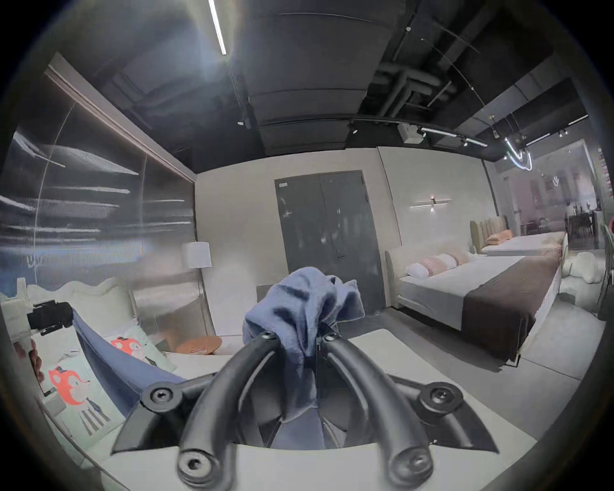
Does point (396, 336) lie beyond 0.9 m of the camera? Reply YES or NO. YES
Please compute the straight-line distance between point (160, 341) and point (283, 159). Looks like 2.98 m.
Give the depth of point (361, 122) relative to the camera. I'd say 2.86 m.
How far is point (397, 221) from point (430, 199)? That's roughly 0.92 m.
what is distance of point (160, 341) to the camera Its depth is about 1.27 m.
